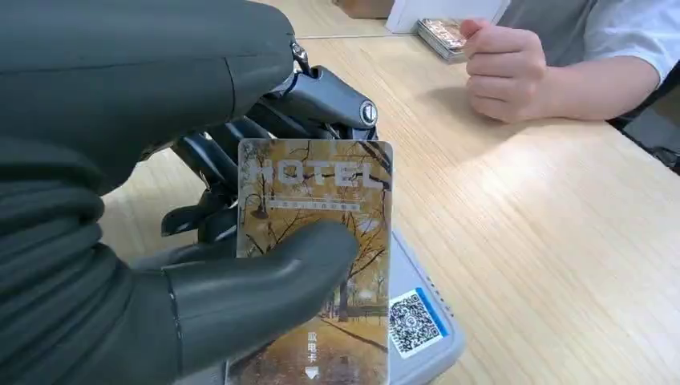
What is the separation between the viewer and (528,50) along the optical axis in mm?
257

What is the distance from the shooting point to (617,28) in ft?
1.290

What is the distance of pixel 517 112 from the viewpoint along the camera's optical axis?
28.4 centimetres

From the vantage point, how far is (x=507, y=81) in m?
0.268

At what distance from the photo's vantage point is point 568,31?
48.9 cm

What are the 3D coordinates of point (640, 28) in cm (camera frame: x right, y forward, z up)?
(32.7, 37.7, 18.4)

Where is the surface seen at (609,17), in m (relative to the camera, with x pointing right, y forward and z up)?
(0.316, 0.406, 0.212)

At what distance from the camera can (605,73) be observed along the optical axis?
1.161 feet

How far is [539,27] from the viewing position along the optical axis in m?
0.507

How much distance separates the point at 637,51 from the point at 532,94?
0.211 meters

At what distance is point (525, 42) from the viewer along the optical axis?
0.255 m
